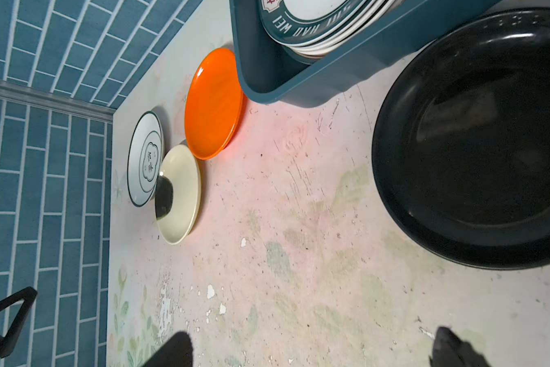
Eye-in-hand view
Does a leftward nudge carry the black plate @ x=522, y=129 away from the centre or toward the centre of the image?
Answer: Toward the centre.
Suppose the black plate @ x=522, y=129 gets flicked horizontally so it leaves the picture as soon as possible. Does it go left or right?
Answer: Right.
